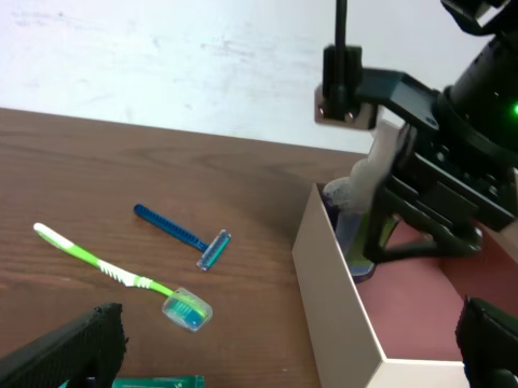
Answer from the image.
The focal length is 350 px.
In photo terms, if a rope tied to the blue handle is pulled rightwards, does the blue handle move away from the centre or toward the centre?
toward the centre
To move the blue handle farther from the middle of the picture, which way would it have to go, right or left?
left
